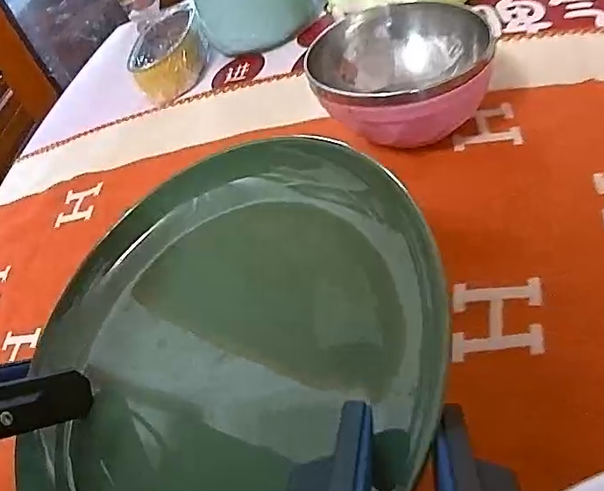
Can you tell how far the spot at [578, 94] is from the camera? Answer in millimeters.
333
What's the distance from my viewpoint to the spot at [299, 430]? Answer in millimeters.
138
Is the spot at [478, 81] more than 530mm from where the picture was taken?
No
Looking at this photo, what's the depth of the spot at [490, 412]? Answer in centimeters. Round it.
22
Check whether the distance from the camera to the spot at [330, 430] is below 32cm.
Yes
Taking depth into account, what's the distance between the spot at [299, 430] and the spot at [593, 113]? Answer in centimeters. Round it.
30
